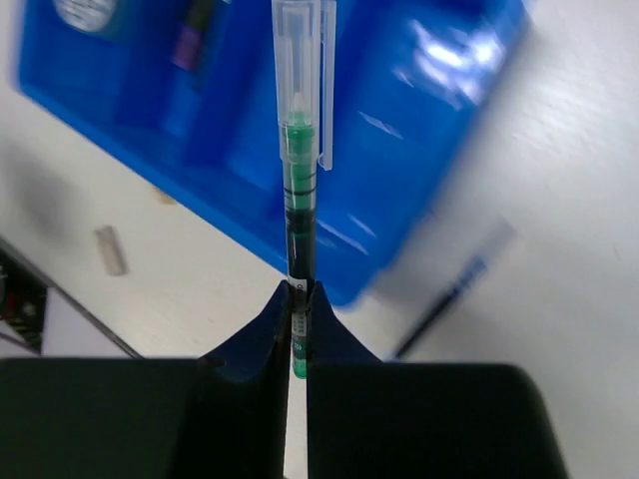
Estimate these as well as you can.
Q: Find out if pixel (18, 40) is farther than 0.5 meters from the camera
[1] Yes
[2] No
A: [2] No
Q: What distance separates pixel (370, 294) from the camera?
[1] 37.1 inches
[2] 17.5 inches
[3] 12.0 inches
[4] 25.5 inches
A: [3] 12.0 inches
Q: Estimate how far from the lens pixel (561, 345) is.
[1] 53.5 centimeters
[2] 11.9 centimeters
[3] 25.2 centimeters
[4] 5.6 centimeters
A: [3] 25.2 centimeters
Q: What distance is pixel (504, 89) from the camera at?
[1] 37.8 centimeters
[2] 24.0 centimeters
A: [2] 24.0 centimeters
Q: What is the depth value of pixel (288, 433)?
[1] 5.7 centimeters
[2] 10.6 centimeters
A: [1] 5.7 centimeters
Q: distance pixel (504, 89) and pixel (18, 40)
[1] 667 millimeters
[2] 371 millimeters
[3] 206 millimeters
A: [2] 371 millimeters
